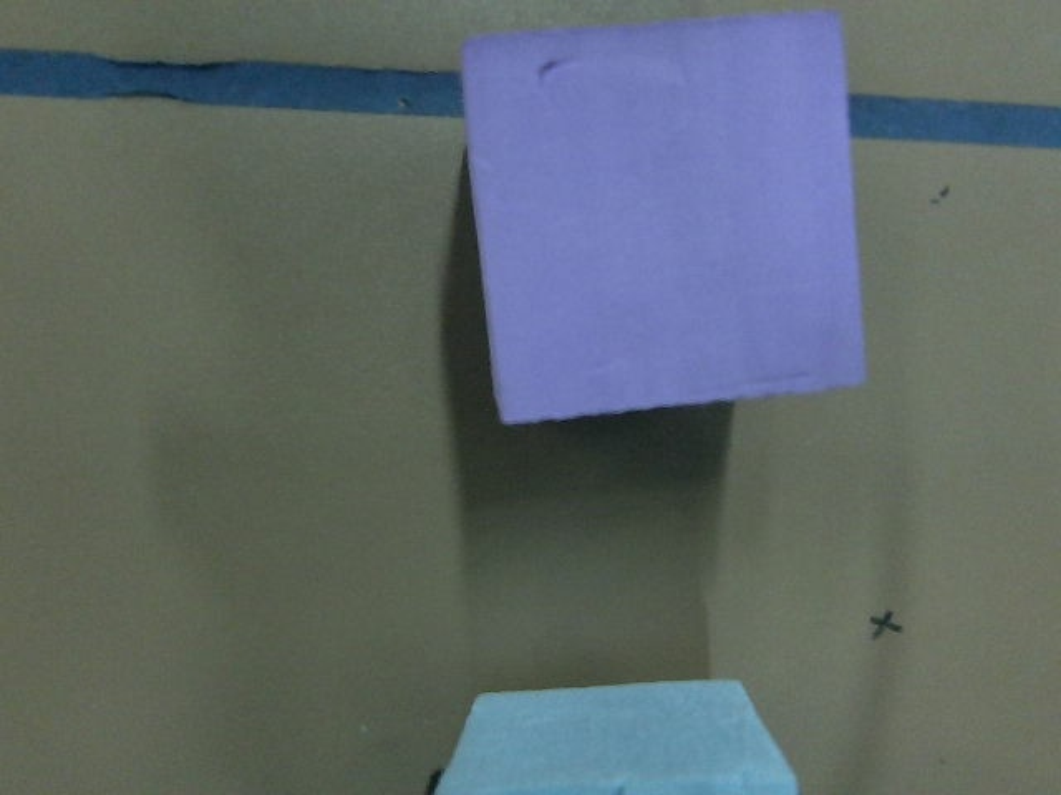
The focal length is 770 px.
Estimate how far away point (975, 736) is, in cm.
19.7
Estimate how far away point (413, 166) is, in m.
0.174
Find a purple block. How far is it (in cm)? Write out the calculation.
Position in the image: (660, 166)
Opposite edges: (477, 230), (853, 202)
Apparent size = √((853 - 477)² + (230 - 202)²) = 377 px
Real size ≈ 6.0 cm
Distance from the camera = focal length · real size / apparent size = 770 · 6.0 / 377 = 12.3 cm
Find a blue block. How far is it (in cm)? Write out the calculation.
Position in the image: (660, 737)
Opposite edges: (461, 737), (770, 737)
Apparent size = 770 - 461 = 309 px
Real size ≈ 6.1 cm
Distance from the camera = focal length · real size / apparent size = 770 · 6.1 / 309 = 15.2 cm
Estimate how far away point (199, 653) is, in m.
0.179
